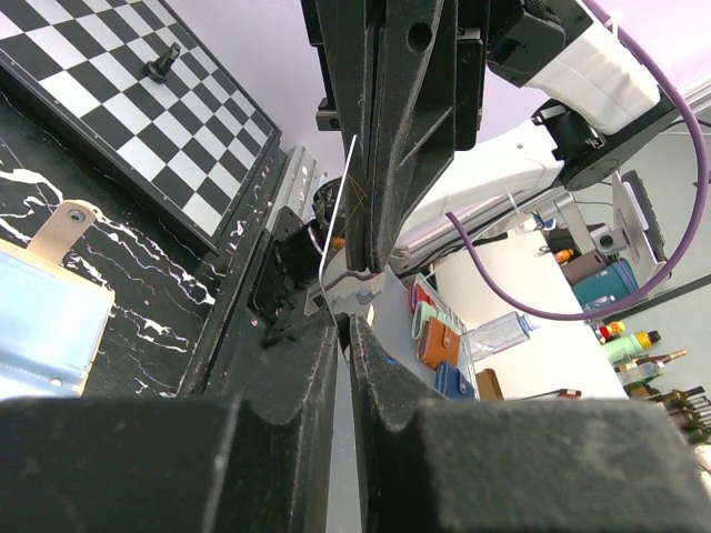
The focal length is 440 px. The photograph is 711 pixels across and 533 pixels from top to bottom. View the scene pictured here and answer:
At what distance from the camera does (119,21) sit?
45.7 centimetres

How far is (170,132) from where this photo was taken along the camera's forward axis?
437 mm

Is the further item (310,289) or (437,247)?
(437,247)

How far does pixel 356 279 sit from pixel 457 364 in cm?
66.7

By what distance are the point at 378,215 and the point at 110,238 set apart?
277 mm

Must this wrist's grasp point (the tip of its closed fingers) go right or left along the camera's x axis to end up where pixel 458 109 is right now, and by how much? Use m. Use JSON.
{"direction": "right", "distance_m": 0.050}

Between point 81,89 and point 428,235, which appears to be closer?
point 81,89

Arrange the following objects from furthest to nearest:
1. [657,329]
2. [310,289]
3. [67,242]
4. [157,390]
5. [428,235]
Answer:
[657,329] > [428,235] > [310,289] > [157,390] > [67,242]

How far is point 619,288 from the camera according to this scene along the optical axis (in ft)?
8.687

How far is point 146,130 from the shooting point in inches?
16.09

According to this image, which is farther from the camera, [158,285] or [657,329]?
[657,329]

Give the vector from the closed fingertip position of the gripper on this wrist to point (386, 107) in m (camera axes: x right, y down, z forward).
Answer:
(0.015, -0.075, 0.001)

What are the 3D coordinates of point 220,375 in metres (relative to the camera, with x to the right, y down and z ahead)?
(-0.109, 0.091, 0.373)

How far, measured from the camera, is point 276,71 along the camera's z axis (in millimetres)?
656

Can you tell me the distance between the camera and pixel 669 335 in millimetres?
2389

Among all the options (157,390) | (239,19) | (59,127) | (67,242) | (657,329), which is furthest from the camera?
(657,329)

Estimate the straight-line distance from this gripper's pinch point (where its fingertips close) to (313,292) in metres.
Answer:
0.393

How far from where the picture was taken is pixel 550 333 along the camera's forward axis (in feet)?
8.550

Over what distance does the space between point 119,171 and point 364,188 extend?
292 millimetres

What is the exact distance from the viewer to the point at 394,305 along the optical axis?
75.3 cm

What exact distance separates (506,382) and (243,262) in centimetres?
244.1

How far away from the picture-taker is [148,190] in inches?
14.71

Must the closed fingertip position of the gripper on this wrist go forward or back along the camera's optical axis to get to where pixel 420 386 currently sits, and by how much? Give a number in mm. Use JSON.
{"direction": "back", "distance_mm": 65}

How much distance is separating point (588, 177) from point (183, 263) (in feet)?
1.394

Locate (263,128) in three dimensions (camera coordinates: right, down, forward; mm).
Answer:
(-119, -202, 618)

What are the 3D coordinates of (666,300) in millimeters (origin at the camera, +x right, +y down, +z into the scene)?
(1860, 177, 2509)

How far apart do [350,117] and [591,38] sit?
0.827ft
